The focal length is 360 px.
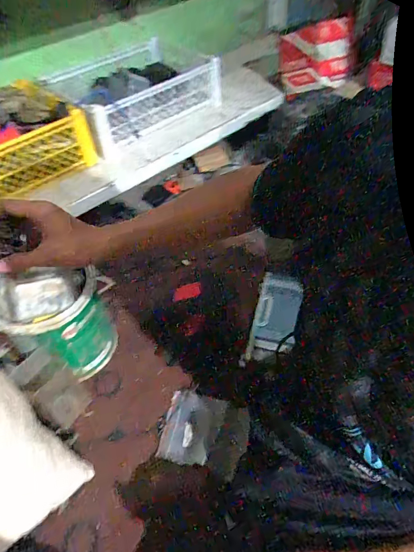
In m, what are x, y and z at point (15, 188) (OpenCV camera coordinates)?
(-0.449, -0.205, 0.851)

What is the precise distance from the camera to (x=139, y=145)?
40.11 inches

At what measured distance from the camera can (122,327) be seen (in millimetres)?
712

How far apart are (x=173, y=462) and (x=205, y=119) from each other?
96.8cm

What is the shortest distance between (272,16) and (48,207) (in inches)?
53.05

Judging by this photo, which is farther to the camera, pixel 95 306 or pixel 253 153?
pixel 253 153

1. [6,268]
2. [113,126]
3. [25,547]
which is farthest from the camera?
[113,126]

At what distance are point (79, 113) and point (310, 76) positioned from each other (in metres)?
0.680

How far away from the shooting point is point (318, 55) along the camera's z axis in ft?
3.395

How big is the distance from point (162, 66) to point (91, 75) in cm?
28.6

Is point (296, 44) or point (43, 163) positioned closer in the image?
point (43, 163)

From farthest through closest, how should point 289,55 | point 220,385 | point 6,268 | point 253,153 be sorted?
point 253,153, point 289,55, point 220,385, point 6,268

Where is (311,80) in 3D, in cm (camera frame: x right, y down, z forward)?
(31.4, -58.3, 108.6)

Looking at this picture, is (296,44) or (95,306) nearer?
(95,306)

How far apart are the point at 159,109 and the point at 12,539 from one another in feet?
3.141

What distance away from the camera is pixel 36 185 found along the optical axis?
34.06 inches

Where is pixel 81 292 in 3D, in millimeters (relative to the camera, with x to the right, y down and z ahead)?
(-208, 28, 601)

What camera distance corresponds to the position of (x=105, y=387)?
683 mm

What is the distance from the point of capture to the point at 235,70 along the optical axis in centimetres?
130.5

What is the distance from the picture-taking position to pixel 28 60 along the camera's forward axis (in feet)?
3.364

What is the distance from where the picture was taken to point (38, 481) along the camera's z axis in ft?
1.610

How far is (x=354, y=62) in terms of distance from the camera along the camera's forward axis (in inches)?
41.53
